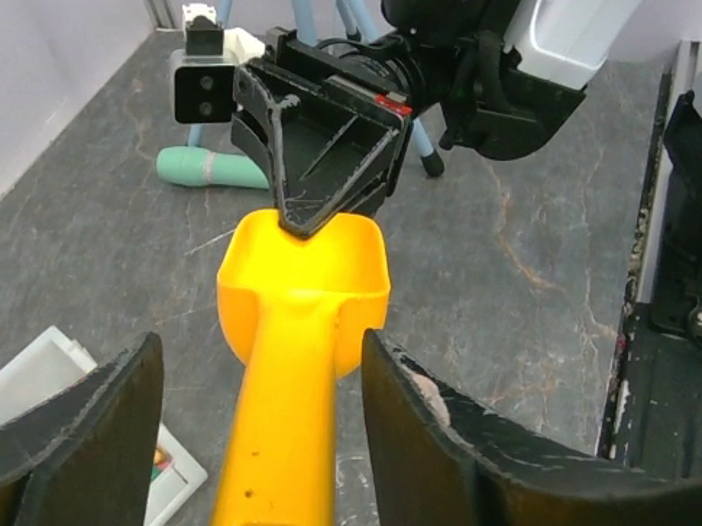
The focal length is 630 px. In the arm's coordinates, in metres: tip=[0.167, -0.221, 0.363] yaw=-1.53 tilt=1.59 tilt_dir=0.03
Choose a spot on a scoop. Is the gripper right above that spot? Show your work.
Scoop: at (306, 316)
Spot straight below the gripper: (268, 366)
Gap right in the image ≈ 0.008 m
Gap up in the image ≈ 0.025 m
Image right, in the arm's axes = (cos(yaw), sin(yaw)) = (cos(-1.53), sin(-1.53)) = (0.041, -0.999)
Image up, in the arm's axes = (-sin(yaw), cos(yaw)) = (0.999, 0.041)
Move = gap right * image right + gap up * image up = 0.008 * (0.041, -0.999) + 0.025 * (0.999, 0.041) = (0.025, -0.007) m
Goal = tip + move = (0.167, -0.221) + (0.025, -0.007) = (0.192, -0.228) m
Distance to move = sqrt(0.025^2 + (-0.007)^2) = 0.026 m
Lined up (within 0.02 m)? 0.026 >= 0.02, so no
